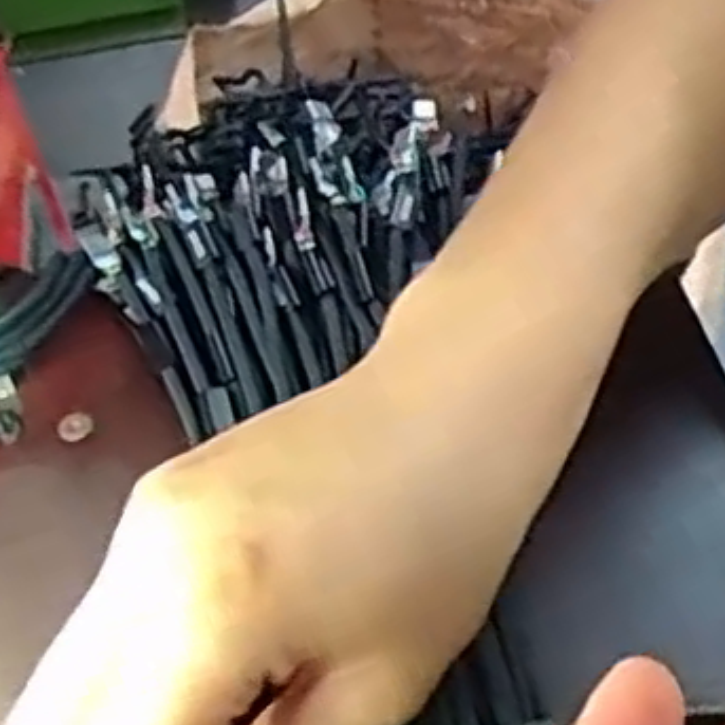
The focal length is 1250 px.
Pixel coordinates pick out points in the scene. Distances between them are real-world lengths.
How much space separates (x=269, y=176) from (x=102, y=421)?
0.101 metres

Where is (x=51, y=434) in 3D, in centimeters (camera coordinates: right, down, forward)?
(-8.9, 2.0, 35.7)

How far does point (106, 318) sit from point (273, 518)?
0.566ft

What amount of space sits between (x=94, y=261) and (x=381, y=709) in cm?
19.7

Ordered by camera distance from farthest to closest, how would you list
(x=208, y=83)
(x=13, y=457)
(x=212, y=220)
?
(x=208, y=83)
(x=212, y=220)
(x=13, y=457)

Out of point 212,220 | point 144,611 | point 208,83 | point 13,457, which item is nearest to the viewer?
point 144,611

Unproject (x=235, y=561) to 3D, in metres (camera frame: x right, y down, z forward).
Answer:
(-0.022, 0.035, 0.222)

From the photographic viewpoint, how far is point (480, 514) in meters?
0.244

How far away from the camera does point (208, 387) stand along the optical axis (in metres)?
0.345

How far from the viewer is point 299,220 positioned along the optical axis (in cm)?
38.6

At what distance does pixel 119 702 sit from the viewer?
0.217m

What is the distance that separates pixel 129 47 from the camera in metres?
2.262

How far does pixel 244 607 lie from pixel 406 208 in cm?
17.8

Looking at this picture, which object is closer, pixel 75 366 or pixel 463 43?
pixel 75 366

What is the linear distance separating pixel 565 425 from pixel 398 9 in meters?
0.627

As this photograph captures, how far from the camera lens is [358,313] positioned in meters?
0.352

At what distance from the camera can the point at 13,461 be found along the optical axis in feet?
1.169

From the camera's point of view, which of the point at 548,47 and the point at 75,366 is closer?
the point at 75,366

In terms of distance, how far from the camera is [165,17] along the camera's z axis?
89.77 inches

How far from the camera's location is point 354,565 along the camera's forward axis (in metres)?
0.228

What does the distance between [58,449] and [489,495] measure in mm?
155

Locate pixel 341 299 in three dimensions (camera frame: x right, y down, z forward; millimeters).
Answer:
(-6, -18, 360)

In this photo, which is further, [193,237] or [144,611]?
[193,237]
